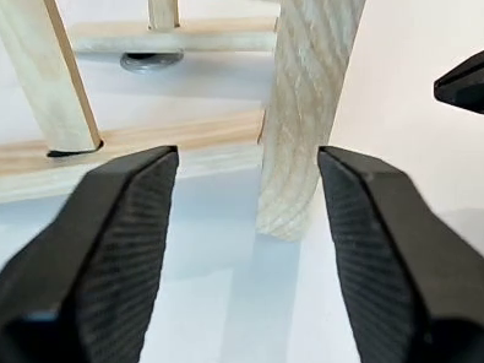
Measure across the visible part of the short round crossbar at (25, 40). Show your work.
True size ≈ 2.8 cm
Edge pixels: (6, 49), (62, 26)
Size in the image = √((62 − 6)² + (49 − 26)²) = 61 px
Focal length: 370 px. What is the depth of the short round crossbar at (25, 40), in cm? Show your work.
Depth = focal length × true size / size in the image = 370 × 2.8 / 61 = 17.0 cm
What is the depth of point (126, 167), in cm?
7.8
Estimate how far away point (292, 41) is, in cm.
12.6
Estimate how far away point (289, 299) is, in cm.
16.7
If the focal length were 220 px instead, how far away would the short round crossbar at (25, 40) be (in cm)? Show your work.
Depth = focal length × true size / size in the image = 220 × 2.8 / 61 = 10.1 cm
